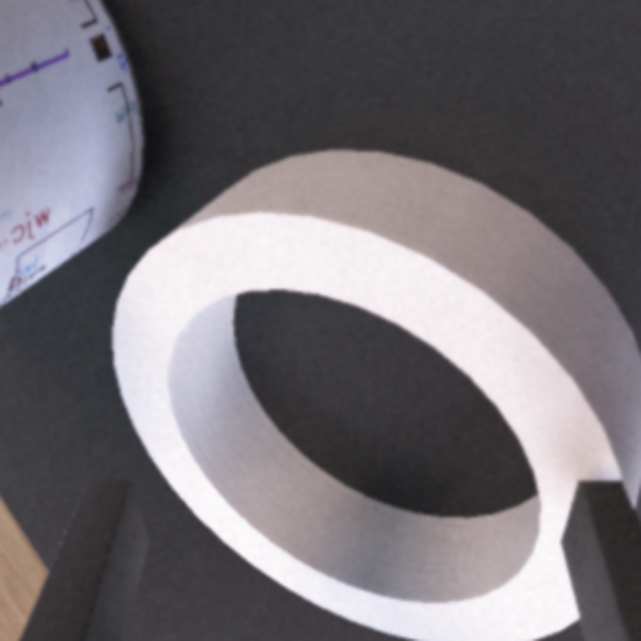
**Question:** Determine the left-right offset of point column 388, row 120 from the fingertips. Tell me briefly.
**Answer:** 0.005 meters to the right, roughly.

**Question:** Lateral shift needed to align the end effector with the roll of tape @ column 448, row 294? Tell me briefly.
**Answer:** About 0.013 meters to the right.

**Question:** Tell me whether the jaws would still fall short of the roll of tape once pushed 0.029 meters along their axis. (Y/N)
**Answer:** N.

**Question:** In this image, is point column 509, row 254 less than 0.03 meters from the tips of the fingers? (Y/N)
**Answer:** N.

**Question:** How far are the pincers' tips from point column 294, row 190? Tell me briefly.
**Answer:** 0.050 meters from the fingertips.

**Question:** how far forward must the claw go to be level with point column 388, row 120
Tell me briefly.
**Answer:** 0.046 meters forward.

